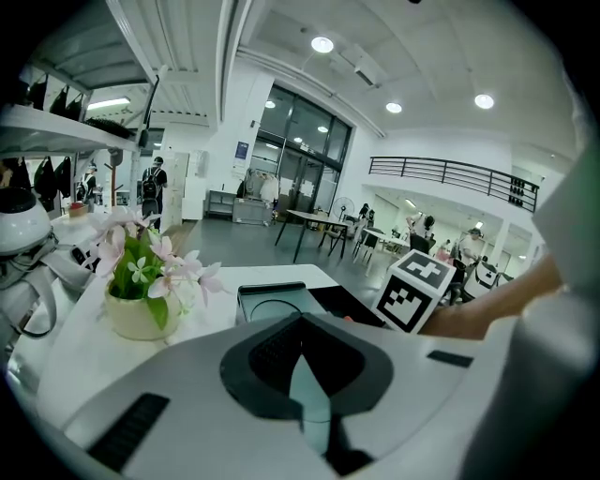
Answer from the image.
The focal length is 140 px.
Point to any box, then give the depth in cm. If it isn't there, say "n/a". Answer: (272, 297), 24 centimetres
